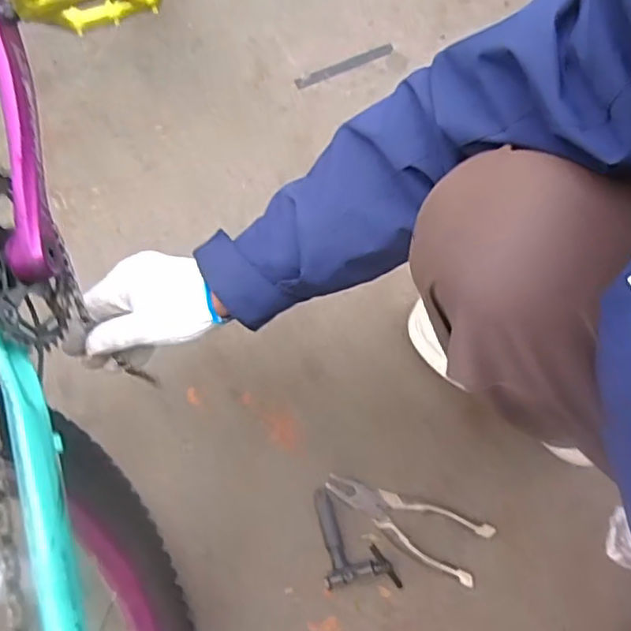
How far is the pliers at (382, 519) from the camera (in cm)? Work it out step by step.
Edge pixels: (329, 474), (487, 538)
Actual span across the line of sight ≈ 19.6 cm
Span in the image = √((487 − 329)² + (538 − 474)²) = 170 px
Focal length ≈ 620 px
Distance from the camera = focal length × actual span / span in the image = 620 × 19.6 / 170 = 71.5 cm
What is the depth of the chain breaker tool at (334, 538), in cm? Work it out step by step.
Edge pixels: (327, 490), (328, 589)
Actual span across the line of sight ≈ 11.2 cm
Span in the image = √((328 − 327)² + (589 − 490)²) = 99 px
Distance from the camera = focal length × actual span / span in the image = 620 × 11.2 / 99 = 70.1 cm
